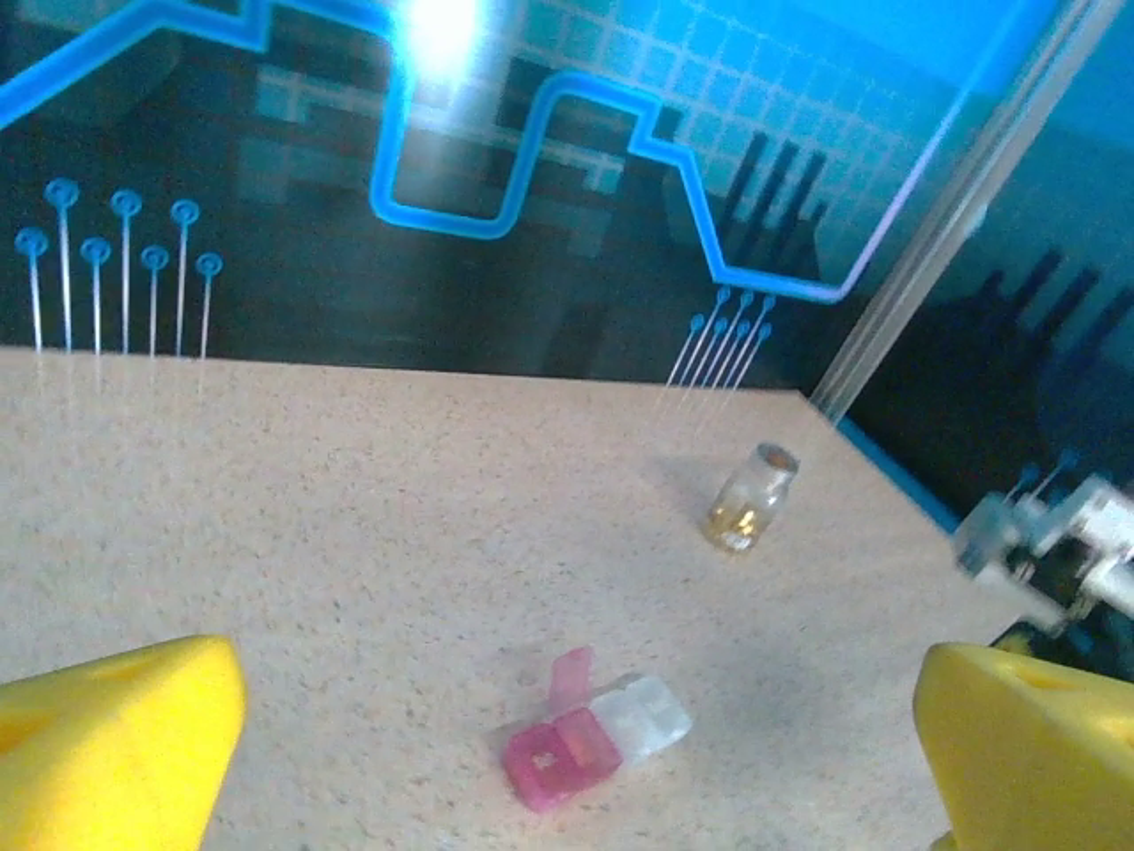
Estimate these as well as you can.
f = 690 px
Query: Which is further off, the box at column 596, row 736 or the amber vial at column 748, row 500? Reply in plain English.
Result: That's the amber vial.
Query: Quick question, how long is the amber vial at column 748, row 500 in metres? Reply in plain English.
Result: I'd put the amber vial at column 748, row 500 at 0.10 m.
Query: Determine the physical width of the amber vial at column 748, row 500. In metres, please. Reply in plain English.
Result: Around 0.05 m across.
